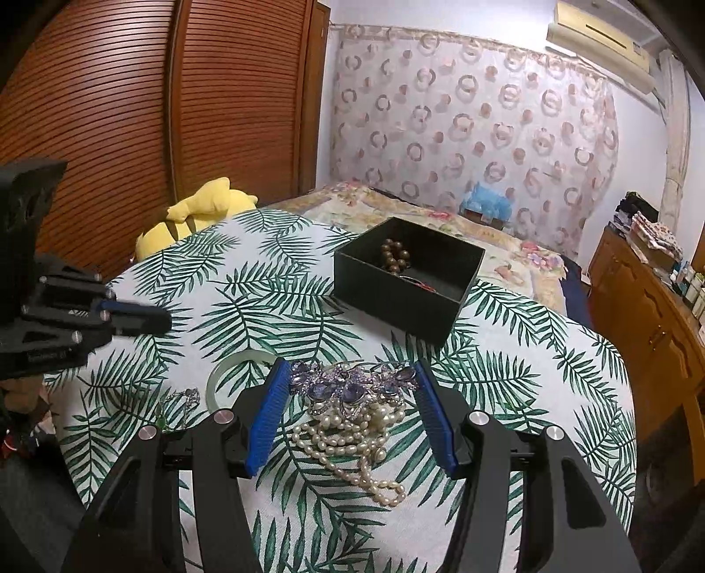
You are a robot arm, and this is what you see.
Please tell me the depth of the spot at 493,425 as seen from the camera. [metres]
0.068 m.
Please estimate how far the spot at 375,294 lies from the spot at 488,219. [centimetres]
177.1 cm.
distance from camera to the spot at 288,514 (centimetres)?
12.5 cm.
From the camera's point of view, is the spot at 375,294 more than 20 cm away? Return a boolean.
True
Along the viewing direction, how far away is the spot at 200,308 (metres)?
0.263 m.
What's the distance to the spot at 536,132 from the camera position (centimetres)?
131.6 cm.
